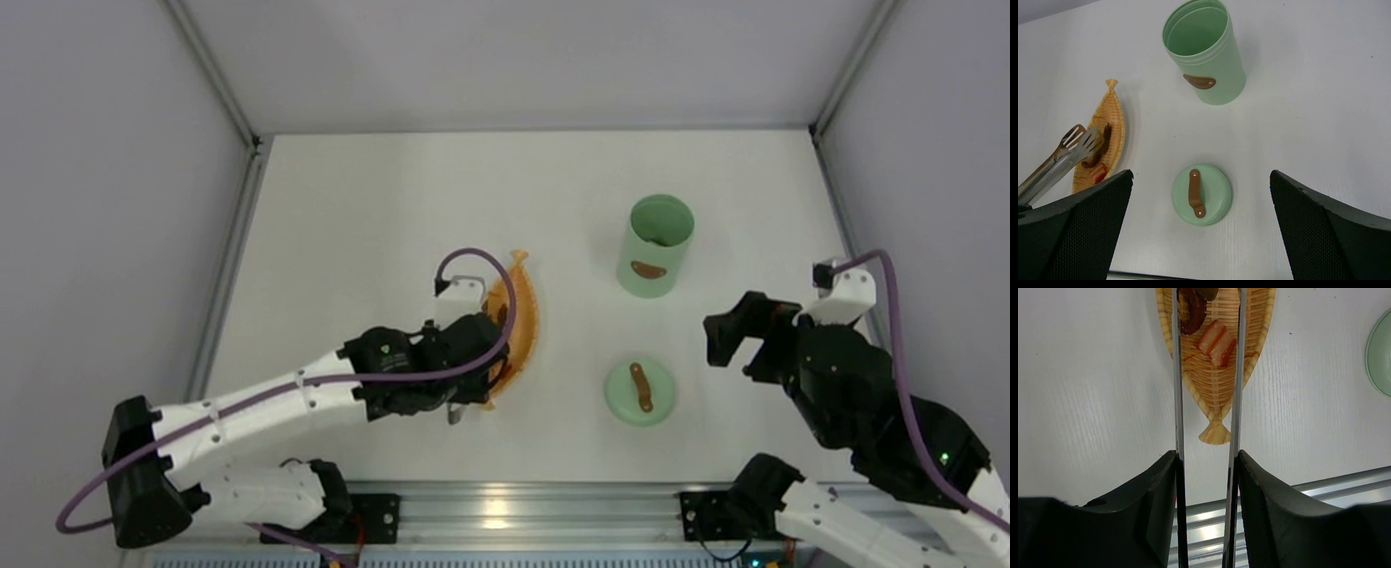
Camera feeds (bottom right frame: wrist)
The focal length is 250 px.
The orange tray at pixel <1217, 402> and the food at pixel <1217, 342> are 0.058m apart.
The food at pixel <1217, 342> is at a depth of 0.236m.
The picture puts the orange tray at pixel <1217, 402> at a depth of 0.231m.
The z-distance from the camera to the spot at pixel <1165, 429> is 0.273m.
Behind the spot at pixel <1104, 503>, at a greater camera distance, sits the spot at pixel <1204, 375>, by 0.169m.
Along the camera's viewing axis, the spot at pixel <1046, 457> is 0.270m out.
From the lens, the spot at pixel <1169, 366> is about 0.256m away.
